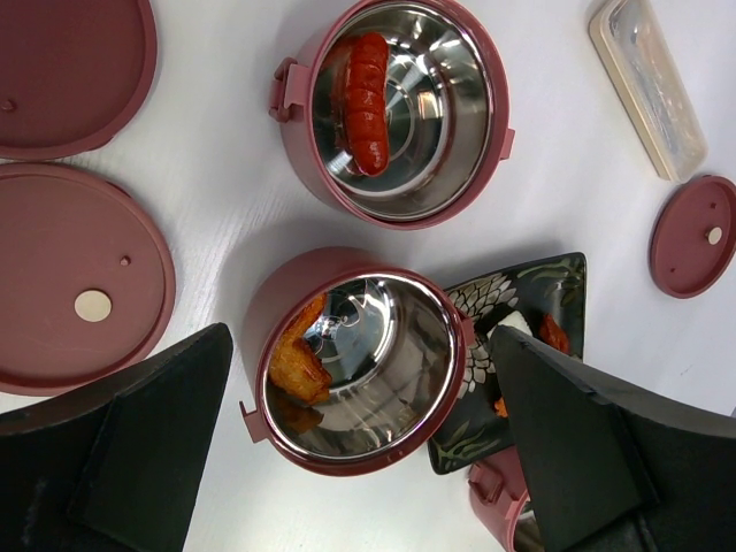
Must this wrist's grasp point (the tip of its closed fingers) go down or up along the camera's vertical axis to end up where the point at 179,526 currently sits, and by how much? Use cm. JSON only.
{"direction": "down", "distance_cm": 4.2}

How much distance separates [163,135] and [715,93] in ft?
1.812

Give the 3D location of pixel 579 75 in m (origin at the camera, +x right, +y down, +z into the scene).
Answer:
(0.189, -0.186, 0.402)

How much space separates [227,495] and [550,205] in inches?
15.39

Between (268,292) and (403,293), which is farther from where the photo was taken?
(403,293)

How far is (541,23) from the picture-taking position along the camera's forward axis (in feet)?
1.223

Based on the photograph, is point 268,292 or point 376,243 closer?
point 268,292

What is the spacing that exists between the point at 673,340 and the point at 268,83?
0.572m

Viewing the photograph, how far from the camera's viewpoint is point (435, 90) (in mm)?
334

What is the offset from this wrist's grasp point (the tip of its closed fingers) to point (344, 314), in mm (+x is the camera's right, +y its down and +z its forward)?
(-19, 8, 213)

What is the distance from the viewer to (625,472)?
0.075 meters

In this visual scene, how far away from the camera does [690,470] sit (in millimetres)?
60

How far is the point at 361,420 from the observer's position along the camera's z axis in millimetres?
338

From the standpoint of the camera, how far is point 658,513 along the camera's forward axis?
0.222 ft

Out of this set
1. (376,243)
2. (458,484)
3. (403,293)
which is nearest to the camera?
(403,293)

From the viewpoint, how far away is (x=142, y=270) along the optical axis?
295mm

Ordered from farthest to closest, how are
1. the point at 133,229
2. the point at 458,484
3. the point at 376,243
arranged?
the point at 458,484 → the point at 376,243 → the point at 133,229

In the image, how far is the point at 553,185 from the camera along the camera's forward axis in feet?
1.391

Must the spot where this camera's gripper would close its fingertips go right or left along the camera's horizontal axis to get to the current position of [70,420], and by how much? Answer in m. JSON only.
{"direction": "left", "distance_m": 0.047}

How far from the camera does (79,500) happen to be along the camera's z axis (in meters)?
0.071

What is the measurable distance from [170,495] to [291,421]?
0.679 feet

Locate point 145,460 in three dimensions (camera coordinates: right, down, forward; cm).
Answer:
(-4.7, 3.7, 9.2)

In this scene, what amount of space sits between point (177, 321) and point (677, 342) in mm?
596

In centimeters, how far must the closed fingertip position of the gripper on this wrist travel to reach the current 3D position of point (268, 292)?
17.4

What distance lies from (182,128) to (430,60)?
0.178 metres

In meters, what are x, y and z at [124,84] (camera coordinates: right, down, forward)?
(-0.148, -0.118, 0.267)

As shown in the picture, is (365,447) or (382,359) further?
(382,359)
